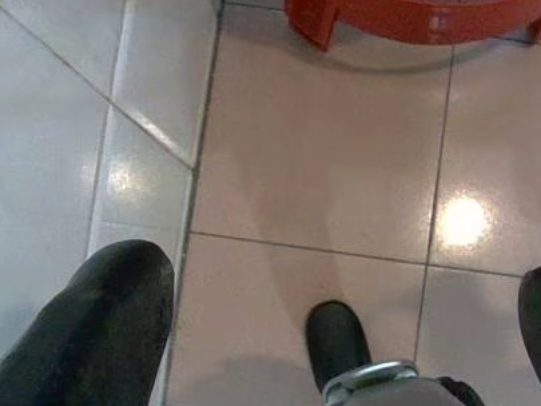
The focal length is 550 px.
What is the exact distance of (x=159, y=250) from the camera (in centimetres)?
11.1

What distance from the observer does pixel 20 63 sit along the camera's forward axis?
27.4cm

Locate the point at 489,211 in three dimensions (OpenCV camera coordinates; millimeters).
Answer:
(261, 10, 633)

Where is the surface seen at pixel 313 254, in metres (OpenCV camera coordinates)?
(0.051, 0.061, 0.645)

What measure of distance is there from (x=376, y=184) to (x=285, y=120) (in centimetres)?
13.3

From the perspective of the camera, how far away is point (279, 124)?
0.661m

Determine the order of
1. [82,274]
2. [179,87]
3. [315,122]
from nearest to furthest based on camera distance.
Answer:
[82,274], [179,87], [315,122]

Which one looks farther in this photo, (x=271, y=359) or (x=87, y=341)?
(x=271, y=359)

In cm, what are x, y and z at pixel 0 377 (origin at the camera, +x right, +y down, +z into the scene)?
(-3.0, 2.0, 6.3)

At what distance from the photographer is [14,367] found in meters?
0.063

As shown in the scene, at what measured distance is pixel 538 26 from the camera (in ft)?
2.118

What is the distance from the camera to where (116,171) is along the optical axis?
408 mm

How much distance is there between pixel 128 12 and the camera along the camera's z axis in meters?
0.397

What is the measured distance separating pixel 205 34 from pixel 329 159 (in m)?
0.196

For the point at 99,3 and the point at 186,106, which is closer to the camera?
the point at 99,3

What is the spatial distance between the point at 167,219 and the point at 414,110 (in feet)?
1.038

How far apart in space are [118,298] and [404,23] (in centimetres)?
54.8

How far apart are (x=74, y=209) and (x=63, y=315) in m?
0.291

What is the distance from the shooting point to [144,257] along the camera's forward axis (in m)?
0.098

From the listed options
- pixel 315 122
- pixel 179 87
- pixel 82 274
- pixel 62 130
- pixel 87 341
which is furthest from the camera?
pixel 315 122

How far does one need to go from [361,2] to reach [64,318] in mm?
536

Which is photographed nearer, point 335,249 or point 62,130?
point 62,130

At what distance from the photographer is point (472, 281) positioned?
2.056ft
